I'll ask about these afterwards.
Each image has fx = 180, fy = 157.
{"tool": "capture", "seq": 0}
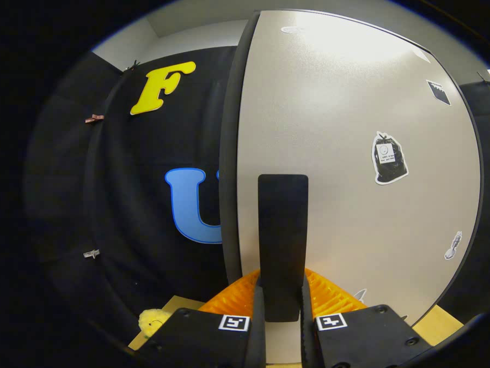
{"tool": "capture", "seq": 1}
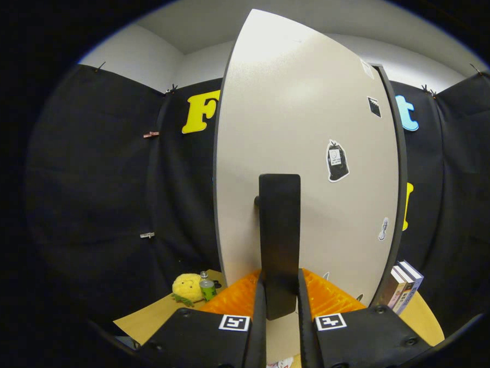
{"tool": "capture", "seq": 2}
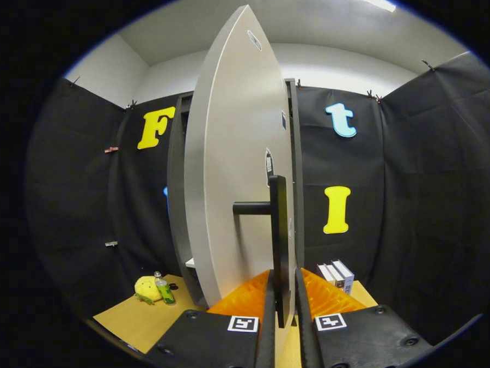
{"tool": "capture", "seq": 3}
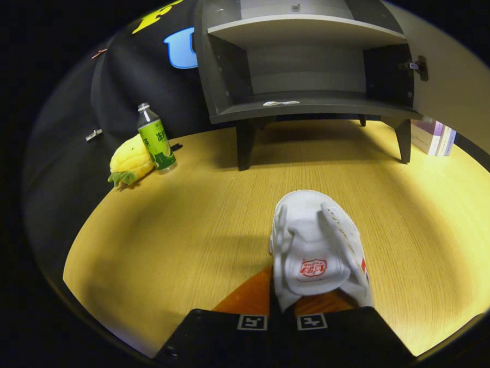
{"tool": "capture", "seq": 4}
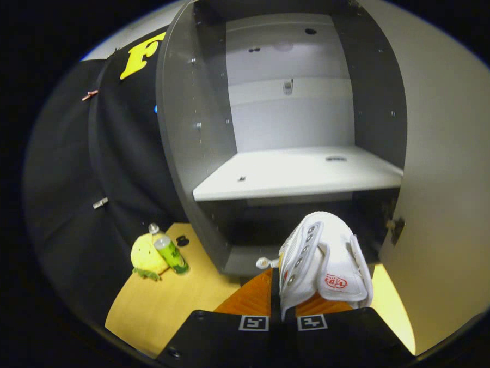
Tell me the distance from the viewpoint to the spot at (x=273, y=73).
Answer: 38.0 centimeters.
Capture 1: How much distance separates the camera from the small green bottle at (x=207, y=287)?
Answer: 54.1 centimeters.
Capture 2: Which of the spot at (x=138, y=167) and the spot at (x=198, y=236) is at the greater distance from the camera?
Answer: The spot at (x=138, y=167).
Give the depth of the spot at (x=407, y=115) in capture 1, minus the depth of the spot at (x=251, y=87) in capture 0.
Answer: 43.1 centimeters.
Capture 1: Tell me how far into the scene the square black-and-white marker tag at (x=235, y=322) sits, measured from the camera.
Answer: 6.0 centimeters.
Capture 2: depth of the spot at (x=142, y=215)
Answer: 90.2 centimeters.
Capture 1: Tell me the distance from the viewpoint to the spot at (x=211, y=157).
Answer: 87.8 centimeters.
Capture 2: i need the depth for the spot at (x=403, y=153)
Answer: 64.0 centimeters.
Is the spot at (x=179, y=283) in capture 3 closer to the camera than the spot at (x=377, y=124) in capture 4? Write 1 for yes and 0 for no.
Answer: 1
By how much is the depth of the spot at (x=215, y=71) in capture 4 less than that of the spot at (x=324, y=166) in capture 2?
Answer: 51.2 centimeters.
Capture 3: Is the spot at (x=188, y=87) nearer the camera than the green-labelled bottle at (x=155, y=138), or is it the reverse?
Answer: The green-labelled bottle at (x=155, y=138).
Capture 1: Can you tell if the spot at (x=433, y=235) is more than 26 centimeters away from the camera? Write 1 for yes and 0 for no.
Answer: 1
